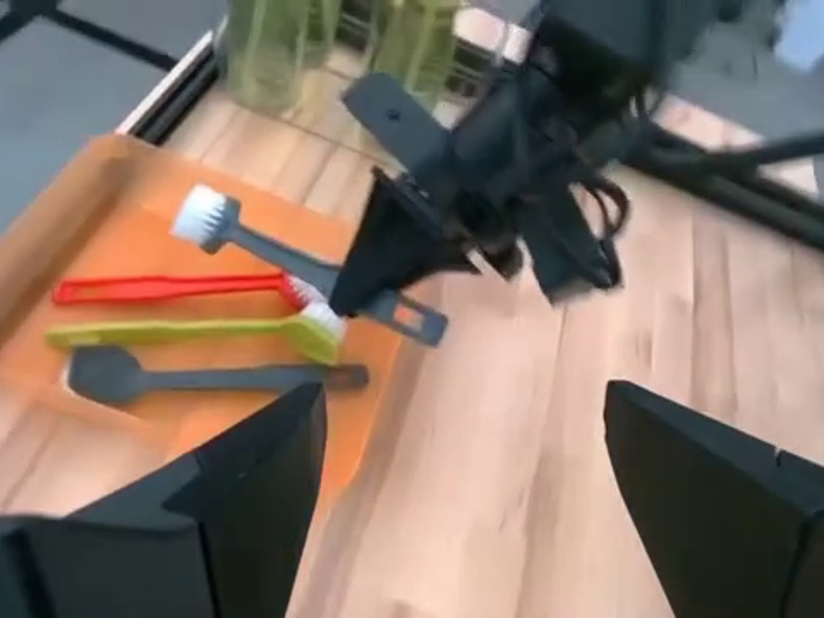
Q1. How far does the arm still need to advance before the fingertips are even with the tray at (21,282)?
A1. About 25.2 centimeters

Q2. Along the approach axis only, how far from the fingertips to the black brush at (191,378)?
A2. About 24.1 centimeters

Q3. Does the yellow-green brush at (191,330) lie on the left-hand or right-hand side of the gripper?
A3. Left

Q4. If the gripper were to line up with the tray at (21,282), would it shift left or right?
A4. Left

Q5. Operator check: the red brush at (167,287) left or right of TCP?
A5. Left

Q6. In this wrist-cam shot, is the black brush at (191,378) right of the fingers? Write 1 for yes and 0 for no.
A6. 0

